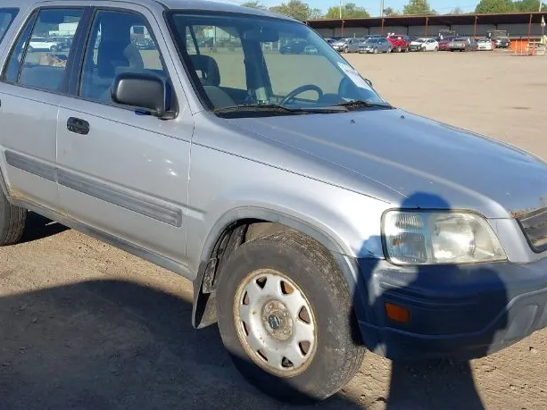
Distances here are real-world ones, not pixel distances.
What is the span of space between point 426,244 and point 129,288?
2.41m

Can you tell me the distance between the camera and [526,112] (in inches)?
561

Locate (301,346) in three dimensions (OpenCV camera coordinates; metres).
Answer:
(0.13, 0.67, 3.03)

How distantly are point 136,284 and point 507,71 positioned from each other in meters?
28.7

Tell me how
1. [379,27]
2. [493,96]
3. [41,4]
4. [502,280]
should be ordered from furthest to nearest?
[379,27], [493,96], [41,4], [502,280]

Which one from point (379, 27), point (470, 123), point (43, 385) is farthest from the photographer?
point (379, 27)

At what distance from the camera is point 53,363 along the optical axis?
3.44m

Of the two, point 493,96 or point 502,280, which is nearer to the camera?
point 502,280

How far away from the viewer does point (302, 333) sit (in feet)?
9.80

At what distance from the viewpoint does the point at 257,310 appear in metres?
3.14

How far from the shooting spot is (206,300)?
3.40 m

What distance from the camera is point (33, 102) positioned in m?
4.31

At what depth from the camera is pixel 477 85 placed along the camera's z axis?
2211 cm

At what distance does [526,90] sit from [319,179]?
18.9 m

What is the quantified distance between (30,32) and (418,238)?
11.2ft

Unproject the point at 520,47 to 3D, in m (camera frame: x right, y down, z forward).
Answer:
(19.37, -12.31, 49.59)

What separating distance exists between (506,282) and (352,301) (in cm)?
65

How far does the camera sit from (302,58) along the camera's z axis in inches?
177

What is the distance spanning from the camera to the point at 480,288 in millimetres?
2645

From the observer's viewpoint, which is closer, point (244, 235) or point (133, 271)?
point (244, 235)

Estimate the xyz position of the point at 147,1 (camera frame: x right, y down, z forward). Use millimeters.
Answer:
(-770, -1244, 3843)

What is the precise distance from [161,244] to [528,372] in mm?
2156

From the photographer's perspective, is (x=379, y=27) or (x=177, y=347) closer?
(x=177, y=347)
